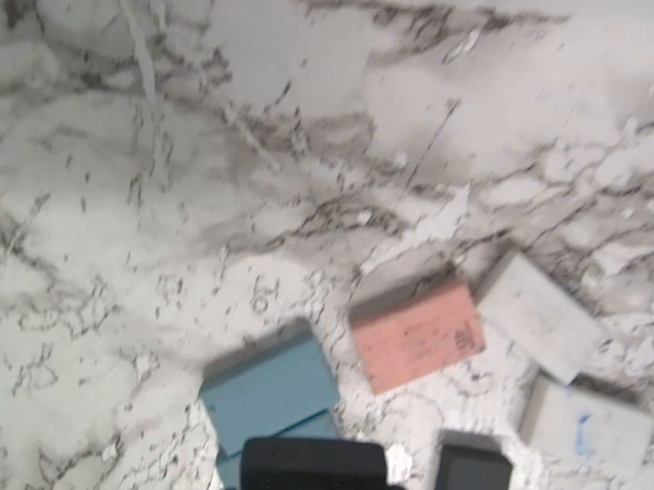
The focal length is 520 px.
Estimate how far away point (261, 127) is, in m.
0.176
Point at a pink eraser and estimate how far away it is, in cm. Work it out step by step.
Location: (411, 341)
Opposite edges: (363, 359), (476, 314)
Span in the image = √((476 − 363)² + (359 − 314)²) = 122 px
True span ≈ 4.1 cm
Depth = focal length × true span / span in the image = 520 × 4.1 / 122 = 17.5 cm
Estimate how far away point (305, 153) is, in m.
0.177
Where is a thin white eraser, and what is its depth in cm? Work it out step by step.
Location: (576, 426)
Opposite edges: (527, 409), (646, 446)
Span in the image = √((646 − 527)² + (446 − 409)²) = 125 px
True span ≈ 4.7 cm
Depth = focal length × true span / span in the image = 520 × 4.7 / 125 = 19.6 cm
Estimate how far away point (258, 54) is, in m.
0.173
